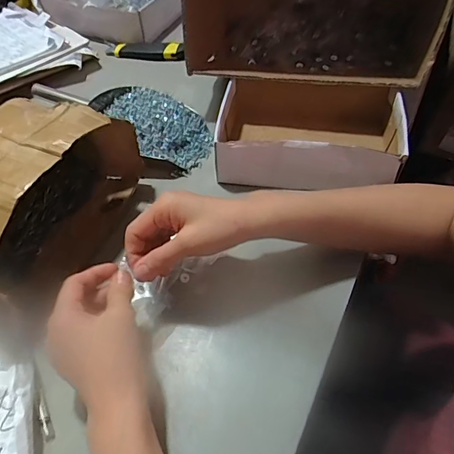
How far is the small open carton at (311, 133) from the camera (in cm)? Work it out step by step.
Endpoints: (213, 133), (407, 144)
True size ≈ 26.0 cm
Apparent size = √((407 − 213)² + (144 − 133)²) = 194 px
Focal length ≈ 430 px
Depth = focal length × true size / apparent size = 430 × 26.0 / 194 = 57.6 cm
